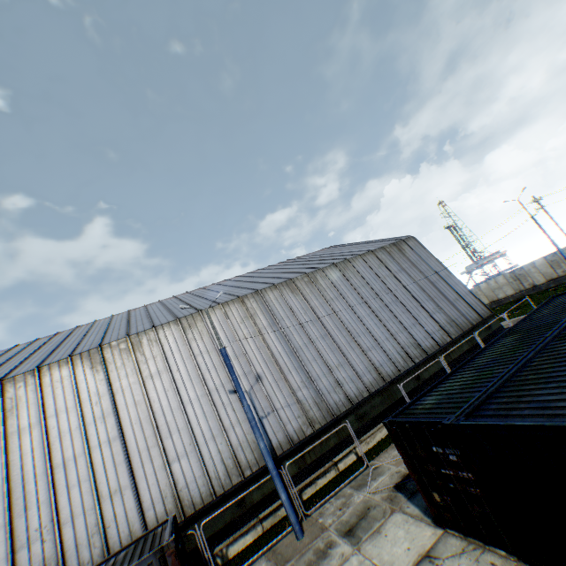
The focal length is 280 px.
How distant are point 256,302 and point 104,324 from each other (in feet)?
44.3

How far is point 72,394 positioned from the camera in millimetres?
14383

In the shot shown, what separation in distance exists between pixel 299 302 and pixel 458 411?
1409 cm

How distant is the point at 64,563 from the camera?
1096 cm

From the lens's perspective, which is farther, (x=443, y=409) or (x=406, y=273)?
(x=406, y=273)

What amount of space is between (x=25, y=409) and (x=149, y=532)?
905cm

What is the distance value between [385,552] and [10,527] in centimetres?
1418

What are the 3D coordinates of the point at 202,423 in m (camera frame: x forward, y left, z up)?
(14.77, 4.18, -7.32)

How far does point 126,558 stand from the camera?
8680mm

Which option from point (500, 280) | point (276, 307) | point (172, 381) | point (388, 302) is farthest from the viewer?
point (500, 280)

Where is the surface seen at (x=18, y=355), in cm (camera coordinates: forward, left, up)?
(1950, 1825, -503)

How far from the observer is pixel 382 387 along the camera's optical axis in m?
17.7

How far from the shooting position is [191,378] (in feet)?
52.5

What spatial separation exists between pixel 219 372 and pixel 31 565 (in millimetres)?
9904

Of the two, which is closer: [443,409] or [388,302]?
[443,409]

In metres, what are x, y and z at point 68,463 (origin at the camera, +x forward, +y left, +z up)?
(12.76, 9.67, -8.15)

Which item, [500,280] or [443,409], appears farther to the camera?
[500,280]

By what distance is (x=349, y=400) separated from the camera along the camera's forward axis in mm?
16984

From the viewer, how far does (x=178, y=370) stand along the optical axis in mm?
16109

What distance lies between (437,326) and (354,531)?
642 inches

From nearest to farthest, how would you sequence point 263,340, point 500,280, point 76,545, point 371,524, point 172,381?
point 371,524 < point 76,545 < point 172,381 < point 263,340 < point 500,280

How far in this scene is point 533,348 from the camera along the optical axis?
28.1 feet

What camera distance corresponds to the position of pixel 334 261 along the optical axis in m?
24.8
